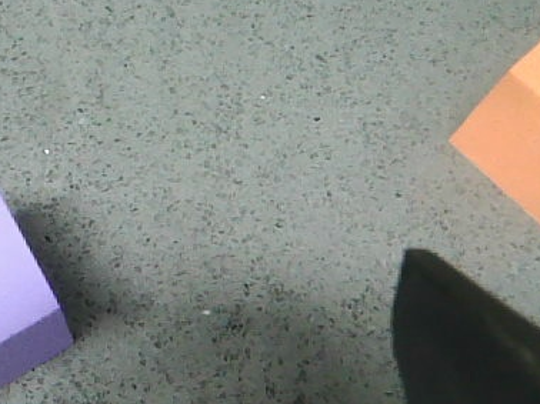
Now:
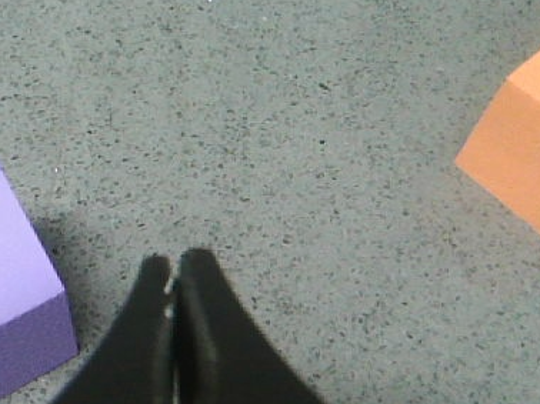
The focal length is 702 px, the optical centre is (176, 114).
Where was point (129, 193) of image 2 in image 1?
[121, 176]
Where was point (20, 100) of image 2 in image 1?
[8, 76]
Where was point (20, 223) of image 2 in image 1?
[12, 236]
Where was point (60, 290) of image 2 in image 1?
[54, 305]
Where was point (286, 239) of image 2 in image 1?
[279, 223]
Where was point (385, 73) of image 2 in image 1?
[383, 43]
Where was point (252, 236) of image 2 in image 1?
[245, 220]
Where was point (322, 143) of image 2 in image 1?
[316, 120]
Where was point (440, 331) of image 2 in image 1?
hidden
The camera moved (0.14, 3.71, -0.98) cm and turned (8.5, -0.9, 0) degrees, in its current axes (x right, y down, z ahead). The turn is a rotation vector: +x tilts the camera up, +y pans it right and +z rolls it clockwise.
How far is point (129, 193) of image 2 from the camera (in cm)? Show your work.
Same point in image 1: (121, 176)
Lens distortion: small
Corrected for the turn = (121, 176) rotated by (-8.5, 0.9, 0) degrees = (131, 283)
Disparity in y = 283 − 193 = 90 px
Pixels from centre = 283 − 114 = 169 px
Depth = (focal length × move down − pixels from centre × move ahead) / disparity = (702 × 3.71 − 169 × (-0.98)) / 90 = (2604.42 − (-165.62)) / 90 = 2770.04 / 90 = 30.8 cm
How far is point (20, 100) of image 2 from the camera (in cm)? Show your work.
Same point in image 1: (8, 76)
Lens distortion: small
Corrected for the turn = (8, 76) rotated by (-8.5, 0.9, 0) degrees = (19, 180)
Disparity in y = 180 − 100 = 80 px
Pixels from centre = 180 − 114 = 66 px
Depth = (focal length × move down − pixels from centre × move ahead) / disparity = (702 × 3.71 − 66 × (-0.98)) / 80 = (2604.42 − (-64.68)) / 80 = 2669.1 / 80 = 33.4 cm
